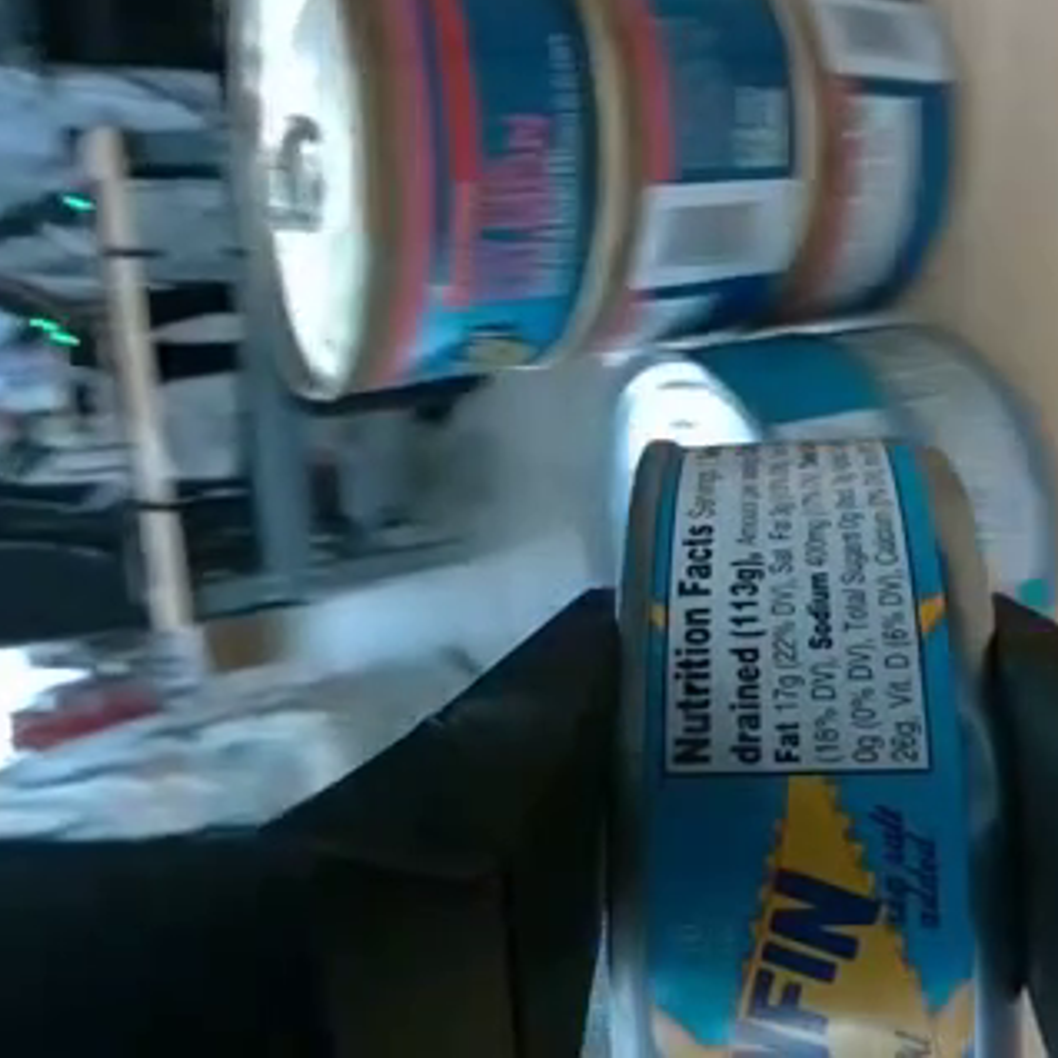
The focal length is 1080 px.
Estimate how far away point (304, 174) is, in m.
0.185
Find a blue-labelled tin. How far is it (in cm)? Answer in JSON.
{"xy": [803, 889], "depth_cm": 8.1}
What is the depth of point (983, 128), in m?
0.213
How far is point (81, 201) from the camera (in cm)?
279.7
